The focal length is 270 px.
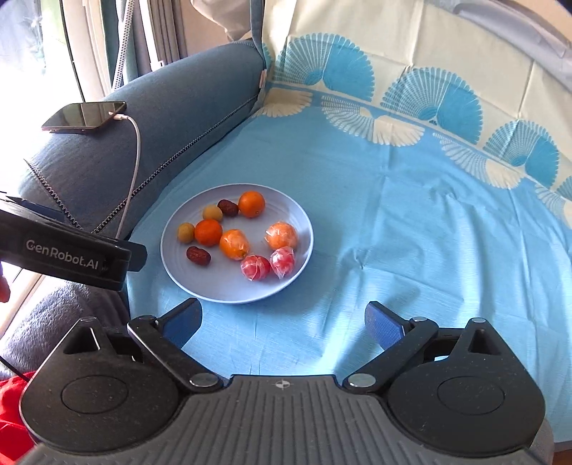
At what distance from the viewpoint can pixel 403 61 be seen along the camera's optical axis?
496 mm

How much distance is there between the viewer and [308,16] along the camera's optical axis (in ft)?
1.64

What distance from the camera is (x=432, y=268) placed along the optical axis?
1.118 feet

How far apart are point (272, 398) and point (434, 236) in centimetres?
40.7

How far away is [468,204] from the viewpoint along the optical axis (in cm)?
42.2

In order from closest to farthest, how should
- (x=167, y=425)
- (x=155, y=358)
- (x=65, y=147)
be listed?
(x=167, y=425) → (x=155, y=358) → (x=65, y=147)

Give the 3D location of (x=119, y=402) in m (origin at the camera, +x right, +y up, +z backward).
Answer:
(-0.037, -0.036, -0.043)

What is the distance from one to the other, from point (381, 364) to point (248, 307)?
0.25 metres

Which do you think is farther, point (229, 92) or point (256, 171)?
point (229, 92)

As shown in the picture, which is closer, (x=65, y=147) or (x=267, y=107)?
(x=65, y=147)

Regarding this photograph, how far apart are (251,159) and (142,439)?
482mm

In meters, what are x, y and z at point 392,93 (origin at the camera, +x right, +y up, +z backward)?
(0.272, 0.365, -0.560)

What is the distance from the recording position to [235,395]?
53 mm

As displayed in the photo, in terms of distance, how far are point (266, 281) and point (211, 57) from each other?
530 millimetres

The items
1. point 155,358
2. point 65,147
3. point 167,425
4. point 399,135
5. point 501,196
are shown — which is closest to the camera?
point 167,425

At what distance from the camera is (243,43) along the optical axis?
602 millimetres

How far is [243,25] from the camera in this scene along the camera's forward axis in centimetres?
60.6

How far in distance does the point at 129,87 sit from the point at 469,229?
2.145 ft

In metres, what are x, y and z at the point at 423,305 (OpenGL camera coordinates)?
(0.179, -0.084, -0.305)

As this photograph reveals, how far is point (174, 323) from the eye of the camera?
0.10m

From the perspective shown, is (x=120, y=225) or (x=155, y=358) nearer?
(x=155, y=358)

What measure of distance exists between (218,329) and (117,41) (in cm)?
98.5

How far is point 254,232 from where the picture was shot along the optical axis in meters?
0.37
